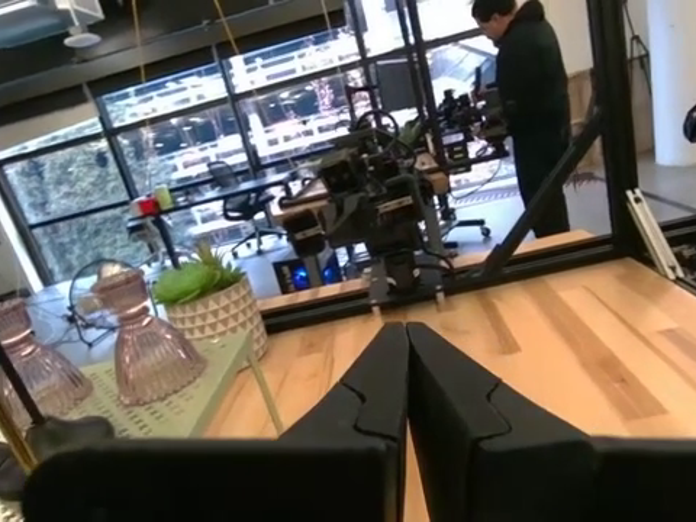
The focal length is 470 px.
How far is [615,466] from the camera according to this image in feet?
0.112

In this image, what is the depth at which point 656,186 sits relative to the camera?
3.570 m

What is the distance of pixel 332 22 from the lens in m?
4.265

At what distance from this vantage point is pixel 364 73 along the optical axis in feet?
14.201

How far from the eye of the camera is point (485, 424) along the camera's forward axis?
2.40 inches

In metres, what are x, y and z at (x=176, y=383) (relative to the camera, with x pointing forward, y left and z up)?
(0.365, 0.132, -0.095)

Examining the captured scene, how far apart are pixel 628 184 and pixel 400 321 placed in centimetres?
40.7

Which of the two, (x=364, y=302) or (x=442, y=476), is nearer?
(x=442, y=476)

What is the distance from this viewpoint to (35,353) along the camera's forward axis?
37.9 cm

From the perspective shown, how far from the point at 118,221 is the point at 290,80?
2.259 meters

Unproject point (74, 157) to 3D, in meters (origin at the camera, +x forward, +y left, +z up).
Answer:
(4.760, 2.726, 1.034)

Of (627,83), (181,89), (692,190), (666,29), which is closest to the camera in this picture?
(627,83)

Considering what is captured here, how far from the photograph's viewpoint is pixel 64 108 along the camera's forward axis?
464.9cm

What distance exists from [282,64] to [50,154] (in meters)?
2.511

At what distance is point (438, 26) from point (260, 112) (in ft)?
5.875

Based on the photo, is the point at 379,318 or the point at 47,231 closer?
the point at 379,318

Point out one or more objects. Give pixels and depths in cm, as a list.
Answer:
- person [528, 102]: 197.6 cm

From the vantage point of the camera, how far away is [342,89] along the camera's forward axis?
173.20 inches
